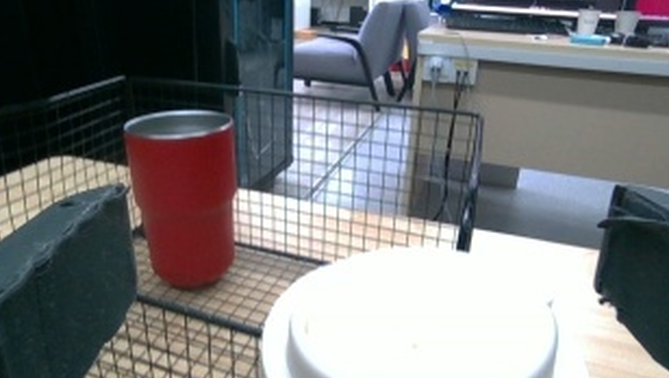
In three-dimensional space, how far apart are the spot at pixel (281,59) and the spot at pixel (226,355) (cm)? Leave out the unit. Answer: 178.9
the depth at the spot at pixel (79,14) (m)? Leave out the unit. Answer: 1.383
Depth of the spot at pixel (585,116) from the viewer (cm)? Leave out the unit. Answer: 150.4
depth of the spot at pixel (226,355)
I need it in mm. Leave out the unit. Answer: 348
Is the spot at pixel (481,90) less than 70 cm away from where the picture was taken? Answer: no
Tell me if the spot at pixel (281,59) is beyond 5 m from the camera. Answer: no
